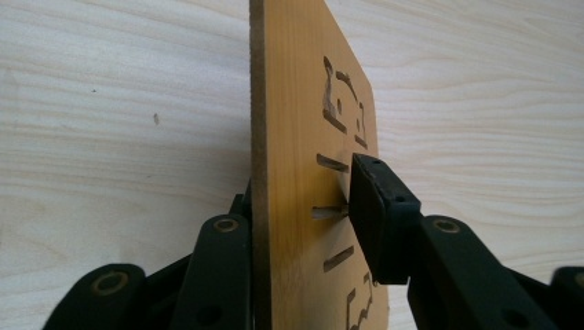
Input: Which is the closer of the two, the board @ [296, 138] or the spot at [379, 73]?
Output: the board @ [296, 138]
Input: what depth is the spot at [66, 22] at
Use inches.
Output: around 5.5 in
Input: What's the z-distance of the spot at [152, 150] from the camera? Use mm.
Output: around 145 mm
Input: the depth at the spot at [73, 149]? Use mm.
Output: around 134 mm
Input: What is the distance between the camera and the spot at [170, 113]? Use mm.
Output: around 151 mm
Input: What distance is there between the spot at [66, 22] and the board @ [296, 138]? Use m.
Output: around 0.139 m
